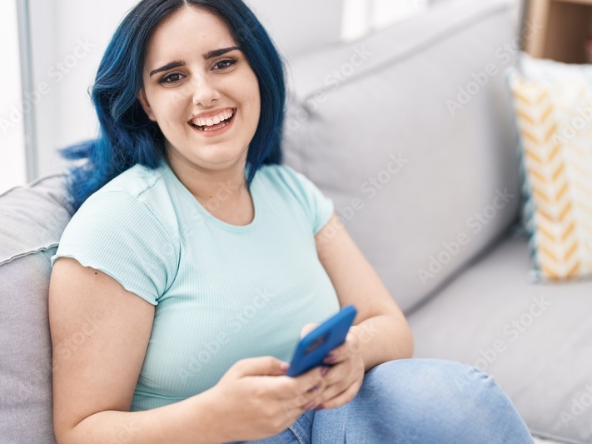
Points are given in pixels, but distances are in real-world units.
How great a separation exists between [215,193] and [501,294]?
2.54 ft

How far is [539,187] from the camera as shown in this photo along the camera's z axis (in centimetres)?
170

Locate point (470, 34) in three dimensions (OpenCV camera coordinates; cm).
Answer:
(40, -43, 186)

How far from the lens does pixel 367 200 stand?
1.47 meters

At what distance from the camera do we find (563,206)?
168cm

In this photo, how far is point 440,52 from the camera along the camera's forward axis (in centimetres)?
176

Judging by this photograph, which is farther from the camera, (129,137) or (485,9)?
(485,9)

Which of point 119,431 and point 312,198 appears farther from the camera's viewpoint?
point 312,198

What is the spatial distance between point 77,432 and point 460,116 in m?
1.10

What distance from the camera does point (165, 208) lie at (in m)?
1.04

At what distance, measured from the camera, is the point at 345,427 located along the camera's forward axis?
1016 millimetres

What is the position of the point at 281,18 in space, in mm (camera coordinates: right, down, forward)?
(-33, -446, 1757)

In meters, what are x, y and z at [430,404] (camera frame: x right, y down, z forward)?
(0.16, 0.22, 0.97)

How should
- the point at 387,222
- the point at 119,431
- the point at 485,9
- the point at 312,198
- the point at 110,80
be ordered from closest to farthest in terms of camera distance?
1. the point at 119,431
2. the point at 110,80
3. the point at 312,198
4. the point at 387,222
5. the point at 485,9

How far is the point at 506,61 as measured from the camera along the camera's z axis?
1.90 meters

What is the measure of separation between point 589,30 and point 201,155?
2.19 metres

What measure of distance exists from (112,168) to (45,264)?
0.64 ft

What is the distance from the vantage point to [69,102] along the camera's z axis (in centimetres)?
152

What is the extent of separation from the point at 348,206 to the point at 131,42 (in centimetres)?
55

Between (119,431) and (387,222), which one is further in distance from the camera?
(387,222)

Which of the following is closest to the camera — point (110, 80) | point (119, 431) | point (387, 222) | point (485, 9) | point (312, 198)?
point (119, 431)

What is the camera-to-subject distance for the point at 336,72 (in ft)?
5.10

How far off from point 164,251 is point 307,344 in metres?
0.27
